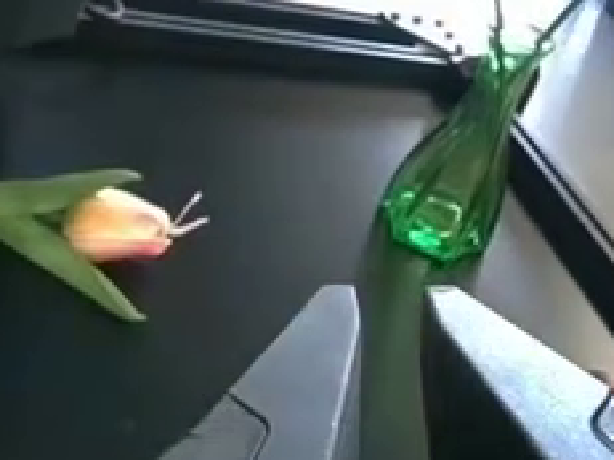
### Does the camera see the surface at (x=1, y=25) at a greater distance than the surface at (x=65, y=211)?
no

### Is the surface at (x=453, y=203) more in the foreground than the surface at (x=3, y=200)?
no

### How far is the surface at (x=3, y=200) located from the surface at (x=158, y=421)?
The distance is about 13.1 centimeters.

